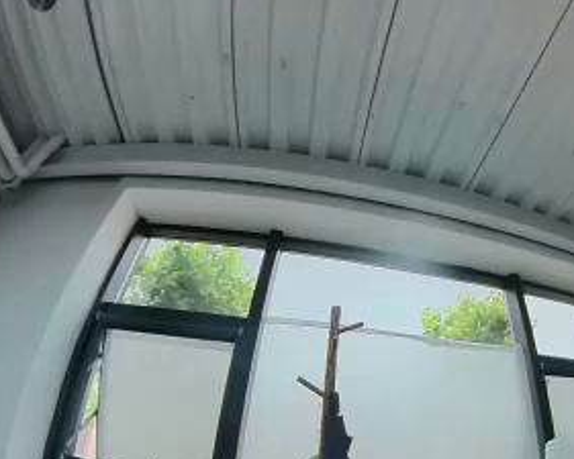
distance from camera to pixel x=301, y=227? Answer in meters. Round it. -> 2.0 meters
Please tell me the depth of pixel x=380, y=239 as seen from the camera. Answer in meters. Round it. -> 1.9 meters
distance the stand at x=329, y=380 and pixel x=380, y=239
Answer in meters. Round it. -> 1.3 meters
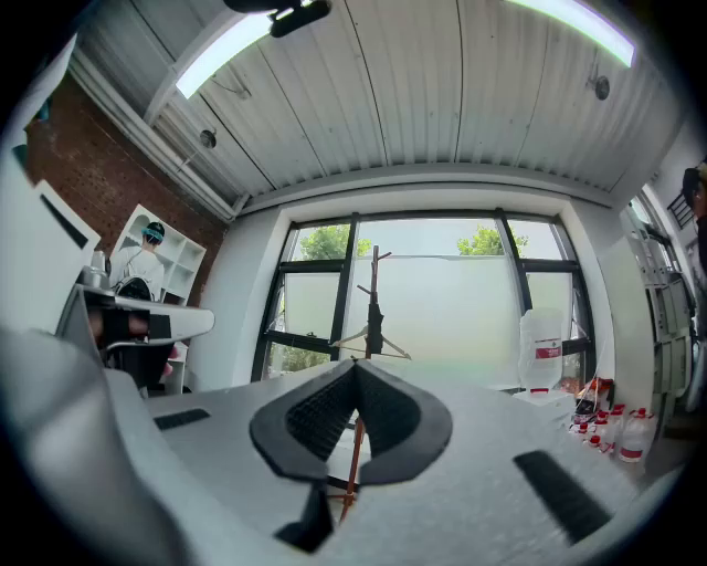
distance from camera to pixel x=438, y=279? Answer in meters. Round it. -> 1.5 meters
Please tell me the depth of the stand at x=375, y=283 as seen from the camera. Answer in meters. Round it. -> 0.9 meters
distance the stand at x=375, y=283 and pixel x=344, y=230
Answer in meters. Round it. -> 1.3 meters
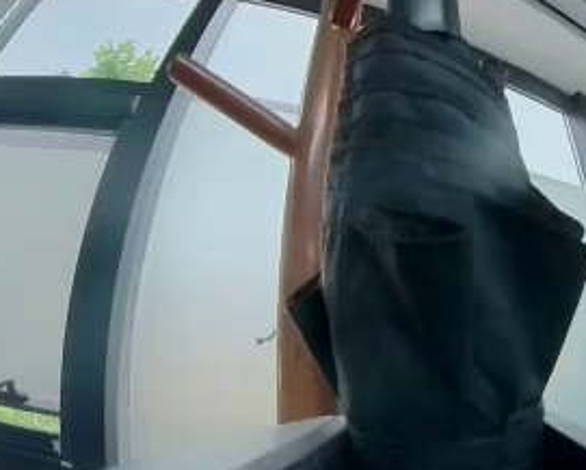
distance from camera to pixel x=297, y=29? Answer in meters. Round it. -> 1.2 meters
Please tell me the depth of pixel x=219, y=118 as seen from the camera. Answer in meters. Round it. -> 1.0 meters
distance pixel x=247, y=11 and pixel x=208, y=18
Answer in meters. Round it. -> 0.3 meters
